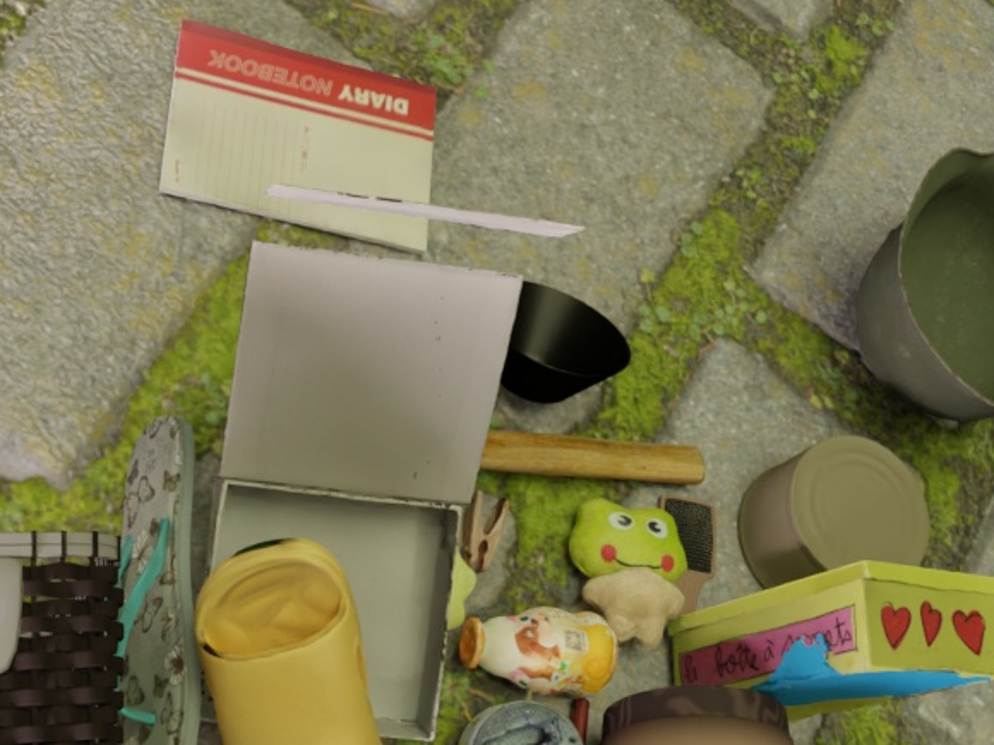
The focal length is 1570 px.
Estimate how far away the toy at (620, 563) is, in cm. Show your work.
Edges: (617, 504), (619, 641)
True size ≈ 10.2 cm
Size in the image = √((619 − 617)² + (641 − 504)²) = 137 px
Distance = focal length × true size / size in the image = 1570 × 10.2 / 137 = 116.9 cm
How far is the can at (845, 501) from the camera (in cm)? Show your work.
Edges: (736, 524), (926, 495)
True size ≈ 15.0 cm
Size in the image = √((926 − 736)² + (524 − 495)²) = 192 px
Distance = focal length × true size / size in the image = 1570 × 15.0 / 192 = 122.7 cm
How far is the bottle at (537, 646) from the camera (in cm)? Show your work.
Edges: (457, 645), (617, 655)
True size ≈ 11.4 cm
Size in the image = √((617 − 457)² + (655 − 645)²) = 160 px
Distance = focal length × true size / size in the image = 1570 × 11.4 / 160 = 111.9 cm
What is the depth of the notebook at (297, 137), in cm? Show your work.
Edges: (169, 105), (431, 166)
True size ≈ 20.6 cm
Size in the image = √((431 − 169)² + (166 − 105)²) = 269 px
Distance = focal length × true size / size in the image = 1570 × 20.6 / 269 = 120.2 cm
